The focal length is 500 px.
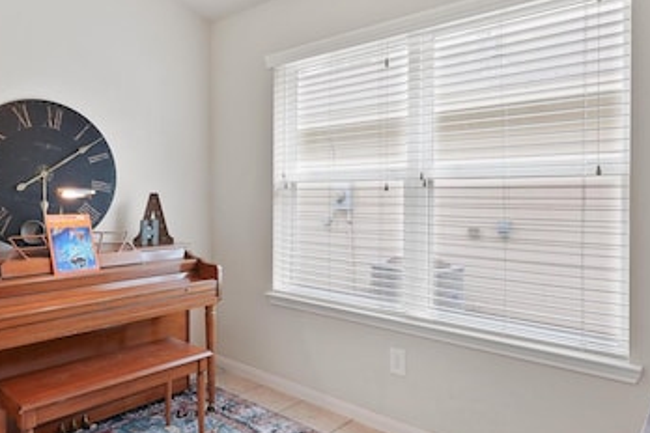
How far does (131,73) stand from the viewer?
297 centimetres

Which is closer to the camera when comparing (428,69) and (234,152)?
(428,69)

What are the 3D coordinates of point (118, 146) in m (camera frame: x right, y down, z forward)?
(-1.28, -0.43, 2.92)

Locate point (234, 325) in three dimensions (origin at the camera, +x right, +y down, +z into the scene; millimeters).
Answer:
(-648, 753, 3440)

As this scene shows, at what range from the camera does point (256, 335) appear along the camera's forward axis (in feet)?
10.9

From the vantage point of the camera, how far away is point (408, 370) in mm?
2656

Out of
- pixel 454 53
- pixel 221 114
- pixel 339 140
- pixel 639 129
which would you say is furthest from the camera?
pixel 221 114

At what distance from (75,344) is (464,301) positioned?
76.7 inches

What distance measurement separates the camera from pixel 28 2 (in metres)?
2.45

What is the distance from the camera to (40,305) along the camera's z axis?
2.00 m

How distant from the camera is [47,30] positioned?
2.53 m

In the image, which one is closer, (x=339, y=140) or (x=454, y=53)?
(x=454, y=53)

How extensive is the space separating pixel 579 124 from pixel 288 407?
2.09 meters

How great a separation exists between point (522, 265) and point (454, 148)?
0.61 m

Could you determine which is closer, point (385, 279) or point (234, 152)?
point (385, 279)

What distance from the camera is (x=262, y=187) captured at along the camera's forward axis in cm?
325

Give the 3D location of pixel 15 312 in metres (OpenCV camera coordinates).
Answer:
(-1.26, 0.39, 1.90)

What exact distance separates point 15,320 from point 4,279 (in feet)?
1.03

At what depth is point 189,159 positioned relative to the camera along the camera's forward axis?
11.1 ft

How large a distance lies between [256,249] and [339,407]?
1.08m

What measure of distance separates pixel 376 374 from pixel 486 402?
571 mm

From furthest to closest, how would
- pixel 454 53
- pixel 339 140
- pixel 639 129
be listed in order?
1. pixel 339 140
2. pixel 454 53
3. pixel 639 129

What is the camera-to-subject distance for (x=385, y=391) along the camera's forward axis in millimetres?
2743
